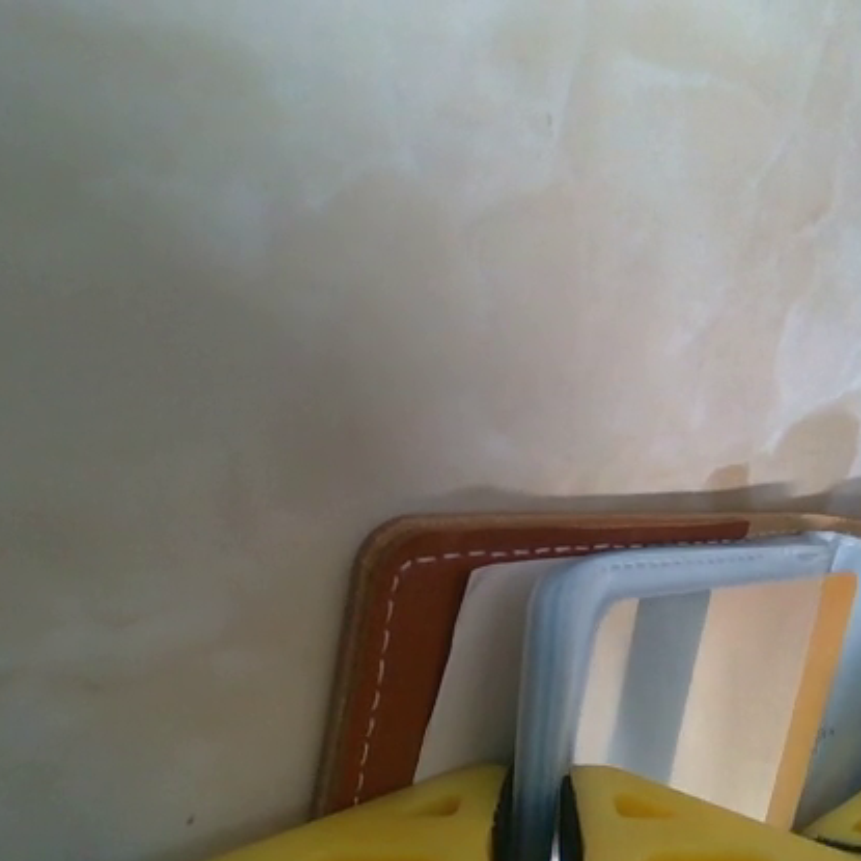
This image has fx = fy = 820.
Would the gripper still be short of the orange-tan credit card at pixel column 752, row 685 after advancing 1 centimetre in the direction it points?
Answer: yes
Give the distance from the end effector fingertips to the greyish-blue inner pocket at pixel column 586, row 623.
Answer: 2.4 centimetres
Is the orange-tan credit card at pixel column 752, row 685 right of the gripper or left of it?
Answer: right
